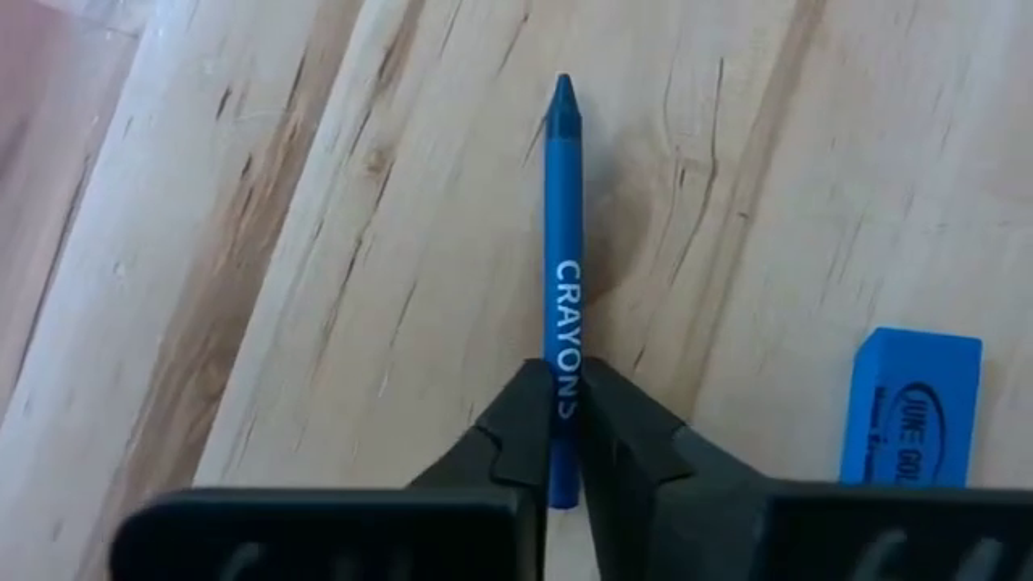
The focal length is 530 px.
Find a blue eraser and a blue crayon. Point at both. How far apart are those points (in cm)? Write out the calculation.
Blue eraser: pixel (912, 402), depth ≈ 9.3 cm
Blue crayon: pixel (562, 242), depth ≈ 9.4 cm
Difference across the image ≈ 6.9 cm
Depth difference = 9.4 - 9.3 = 0.1 cm
Distance = sqrt(difference across the image^2 + depth difference^2) = sqrt(6.9^2 + 0.1^2) = 6.9 cm
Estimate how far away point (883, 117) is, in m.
0.098
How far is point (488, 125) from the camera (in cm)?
10.2
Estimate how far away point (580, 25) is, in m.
0.101
